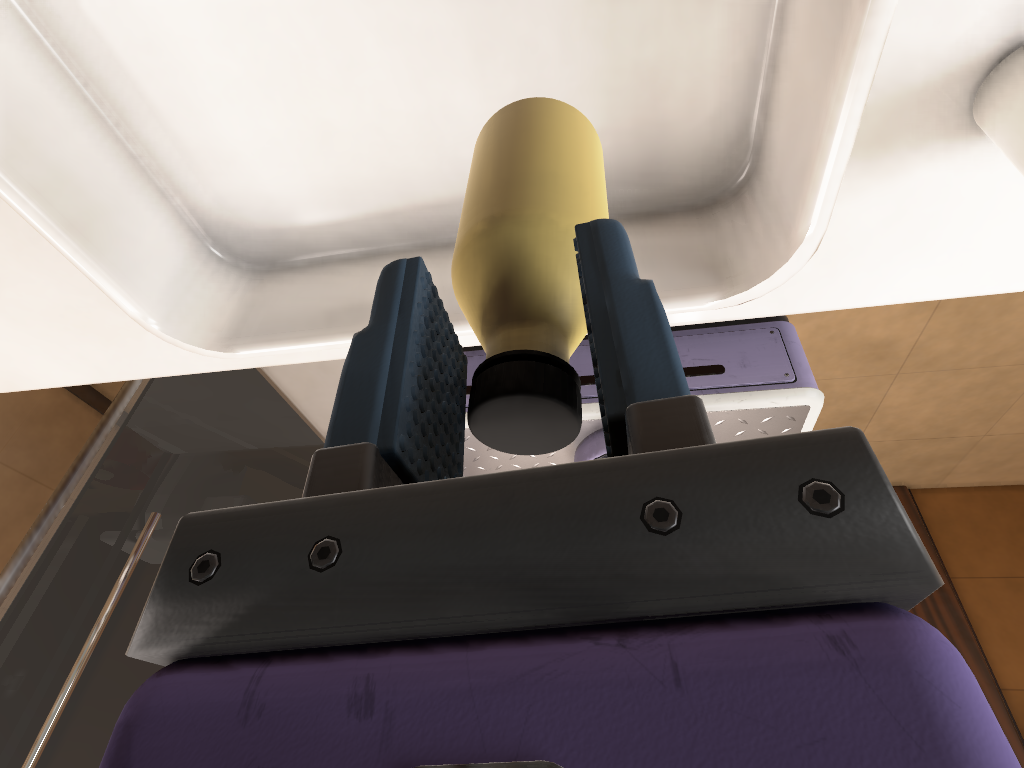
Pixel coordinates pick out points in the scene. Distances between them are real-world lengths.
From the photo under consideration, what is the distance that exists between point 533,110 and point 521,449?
12.2 cm

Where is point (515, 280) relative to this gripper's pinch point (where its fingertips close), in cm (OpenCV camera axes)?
(0.0, -0.8, 1.2)

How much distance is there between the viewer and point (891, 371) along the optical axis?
1.976m

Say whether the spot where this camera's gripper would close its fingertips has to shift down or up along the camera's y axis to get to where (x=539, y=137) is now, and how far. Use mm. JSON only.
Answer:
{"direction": "up", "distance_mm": 60}

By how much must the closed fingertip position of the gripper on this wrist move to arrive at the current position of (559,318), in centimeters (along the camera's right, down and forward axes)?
(1.2, 0.3, 1.2)

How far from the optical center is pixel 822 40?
269 mm

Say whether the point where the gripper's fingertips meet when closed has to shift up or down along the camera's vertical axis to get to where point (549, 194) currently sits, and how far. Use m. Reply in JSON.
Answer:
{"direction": "up", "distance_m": 0.034}

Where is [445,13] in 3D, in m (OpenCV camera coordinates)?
(-0.043, -0.238, 0.333)

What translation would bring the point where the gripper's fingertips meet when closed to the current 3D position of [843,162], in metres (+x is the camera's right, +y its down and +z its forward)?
(0.182, -0.101, 0.156)

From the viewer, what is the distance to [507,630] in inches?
2.36

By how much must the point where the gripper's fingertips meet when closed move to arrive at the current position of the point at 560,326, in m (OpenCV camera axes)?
(0.013, 0.005, 0.012)

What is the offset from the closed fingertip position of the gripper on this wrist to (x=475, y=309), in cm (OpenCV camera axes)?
(-1.1, -0.1, 2.0)

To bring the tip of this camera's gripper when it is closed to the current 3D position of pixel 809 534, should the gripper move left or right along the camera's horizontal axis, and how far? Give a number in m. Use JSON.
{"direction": "right", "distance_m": 0.032}

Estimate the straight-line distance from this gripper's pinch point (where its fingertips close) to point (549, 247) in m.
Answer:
0.024

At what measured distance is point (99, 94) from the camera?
1.267ft

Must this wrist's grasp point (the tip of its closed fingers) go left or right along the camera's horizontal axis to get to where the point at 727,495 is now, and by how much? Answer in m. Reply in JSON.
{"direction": "right", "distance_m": 0.025}

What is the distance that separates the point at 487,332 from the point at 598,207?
5.6 cm

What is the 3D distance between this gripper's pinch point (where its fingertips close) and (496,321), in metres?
0.014

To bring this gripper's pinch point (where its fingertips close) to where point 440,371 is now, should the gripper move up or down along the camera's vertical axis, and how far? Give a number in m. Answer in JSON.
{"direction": "down", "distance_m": 0.018}

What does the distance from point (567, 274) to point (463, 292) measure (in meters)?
0.032
